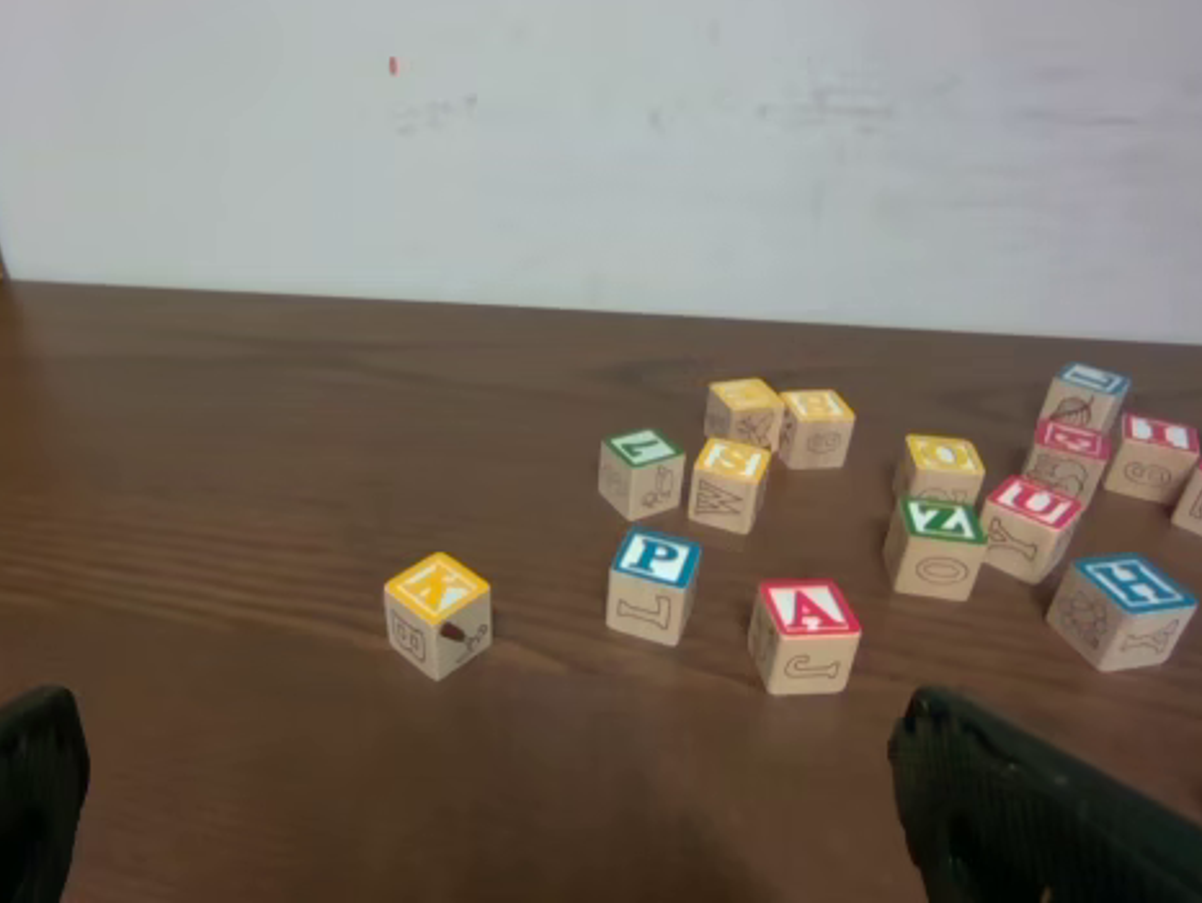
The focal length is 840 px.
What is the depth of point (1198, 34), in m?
0.469
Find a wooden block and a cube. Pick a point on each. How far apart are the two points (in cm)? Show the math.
Wooden block: pixel (659, 558), depth ~ 33.1 cm
Cube: pixel (1123, 610), depth ~ 30.1 cm
Difference in the image plane ~ 16.4 cm
Depth difference = 33.1 - 30.1 = 3.0 cm
Total distance = sqrt(difference in the image plane**2 + depth difference**2) = sqrt(16.4**2 + 3.0**2) = 16.7 cm
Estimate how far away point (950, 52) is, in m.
0.496
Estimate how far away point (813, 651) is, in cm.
29.7
